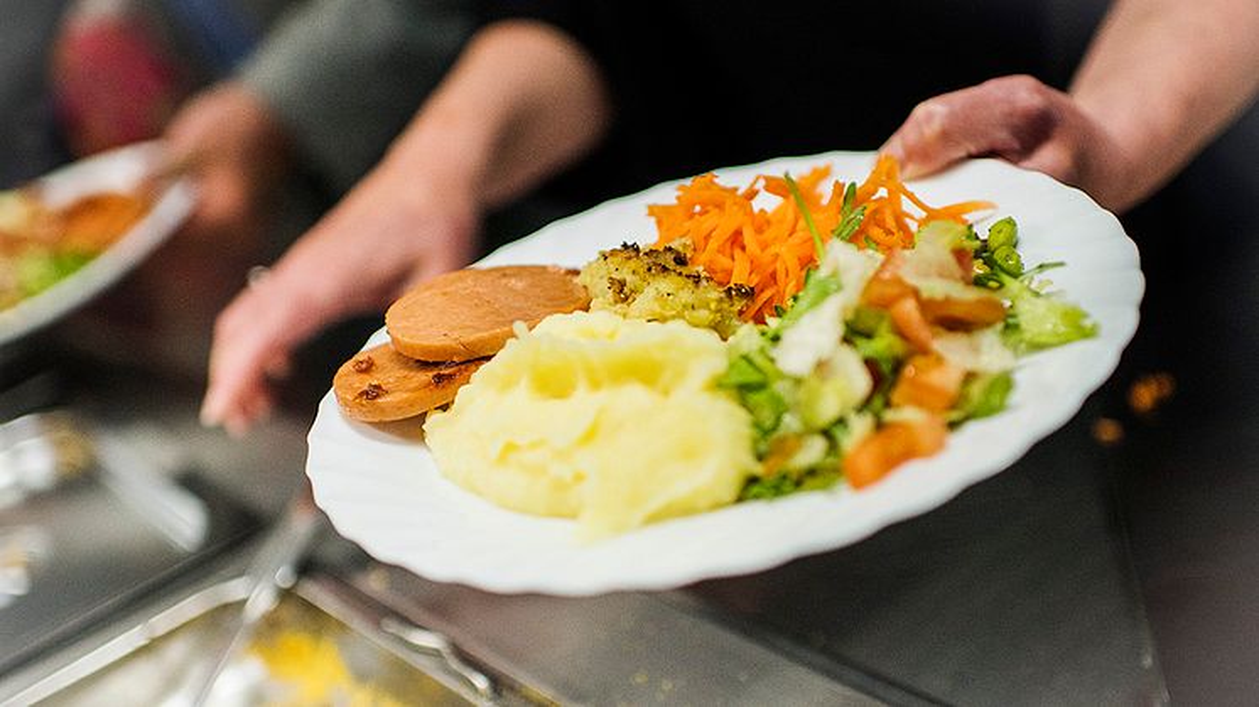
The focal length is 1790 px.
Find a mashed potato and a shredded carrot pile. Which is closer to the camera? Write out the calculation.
Mashed potato: at (599, 424), depth ≈ 54.0 cm
Shredded carrot pile: at (785, 230), depth ≈ 59.8 cm
Depths: 54.0 < 59.8
Answer: mashed potato
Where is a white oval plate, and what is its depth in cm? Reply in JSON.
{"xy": [760, 530], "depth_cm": 50.2}
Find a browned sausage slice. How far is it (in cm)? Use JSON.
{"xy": [478, 309], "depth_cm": 60.3}
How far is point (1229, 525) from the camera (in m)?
0.61
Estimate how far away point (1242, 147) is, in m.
0.59
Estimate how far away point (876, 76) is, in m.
0.65
